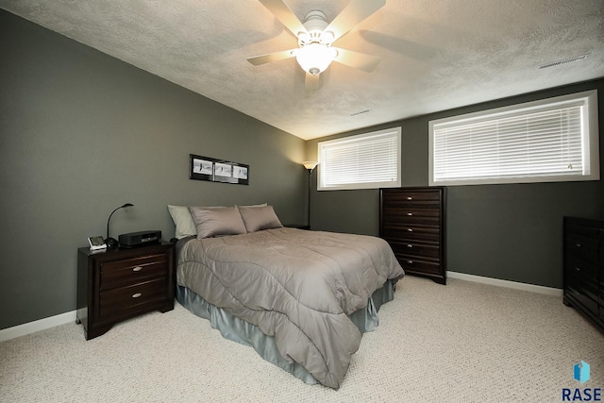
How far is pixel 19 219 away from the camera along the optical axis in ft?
6.03

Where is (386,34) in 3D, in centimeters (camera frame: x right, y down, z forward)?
(72, -143, 193)

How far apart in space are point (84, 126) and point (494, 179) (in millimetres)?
4890

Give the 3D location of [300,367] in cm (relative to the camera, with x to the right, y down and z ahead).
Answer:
(-1, 105, 142)

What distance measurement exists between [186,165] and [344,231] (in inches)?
119

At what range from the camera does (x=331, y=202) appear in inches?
186

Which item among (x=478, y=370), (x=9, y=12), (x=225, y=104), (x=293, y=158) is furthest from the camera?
(x=293, y=158)

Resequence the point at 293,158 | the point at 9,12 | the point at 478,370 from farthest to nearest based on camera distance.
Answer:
the point at 293,158
the point at 9,12
the point at 478,370

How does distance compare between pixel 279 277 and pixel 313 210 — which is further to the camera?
pixel 313 210

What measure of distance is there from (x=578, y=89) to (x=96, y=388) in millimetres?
5296

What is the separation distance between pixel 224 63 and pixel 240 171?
1604mm

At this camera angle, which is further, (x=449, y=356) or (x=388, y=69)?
(x=388, y=69)

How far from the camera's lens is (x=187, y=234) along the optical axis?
8.83 feet

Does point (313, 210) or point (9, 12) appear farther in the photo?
point (313, 210)

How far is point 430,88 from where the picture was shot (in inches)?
111

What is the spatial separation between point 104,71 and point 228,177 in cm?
177

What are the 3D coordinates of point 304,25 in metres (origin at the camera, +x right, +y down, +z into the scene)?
(0.02, -1.31, 1.67)

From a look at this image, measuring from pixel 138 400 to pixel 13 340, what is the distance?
1.46 m

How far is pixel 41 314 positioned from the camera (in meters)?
1.93

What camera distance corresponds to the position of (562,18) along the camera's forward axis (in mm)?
1736

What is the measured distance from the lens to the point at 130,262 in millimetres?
2023

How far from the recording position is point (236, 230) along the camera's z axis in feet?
9.22

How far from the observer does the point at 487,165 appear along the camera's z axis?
10.6 feet
